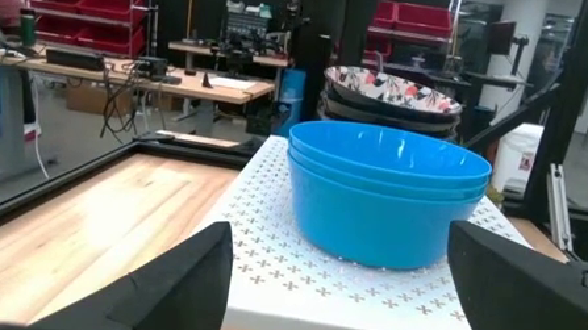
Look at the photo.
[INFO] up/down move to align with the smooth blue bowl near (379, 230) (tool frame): down by 5.0 cm
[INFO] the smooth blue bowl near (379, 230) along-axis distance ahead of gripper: 10.1 cm
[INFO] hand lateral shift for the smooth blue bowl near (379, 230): right by 2.8 cm
